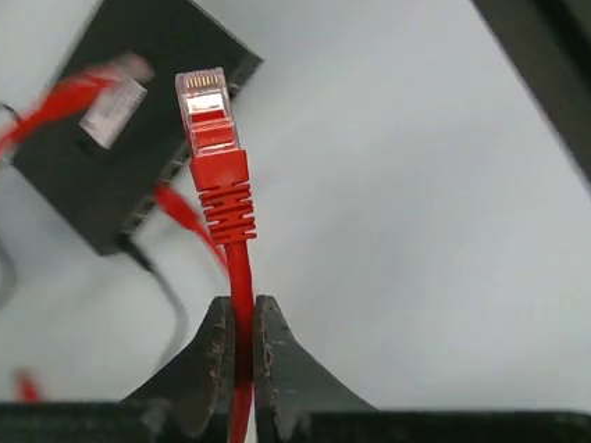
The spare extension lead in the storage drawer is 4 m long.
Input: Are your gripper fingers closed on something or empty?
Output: Closed on a red cable
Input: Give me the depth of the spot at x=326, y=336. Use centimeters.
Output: around 32.4cm
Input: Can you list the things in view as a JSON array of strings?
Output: ["red network cable with clear connector", "black box", "other red cable ends", "thin dark cable", "white surface", "gripper fingers"]
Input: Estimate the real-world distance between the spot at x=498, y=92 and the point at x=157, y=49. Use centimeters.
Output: around 18.9cm
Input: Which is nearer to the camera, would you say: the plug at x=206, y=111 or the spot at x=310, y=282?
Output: the plug at x=206, y=111
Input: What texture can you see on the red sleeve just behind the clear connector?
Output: It has a row of raised ridges running across it.
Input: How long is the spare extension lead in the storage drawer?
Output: 4 m
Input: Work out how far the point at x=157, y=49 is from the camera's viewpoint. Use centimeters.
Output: around 31.6cm
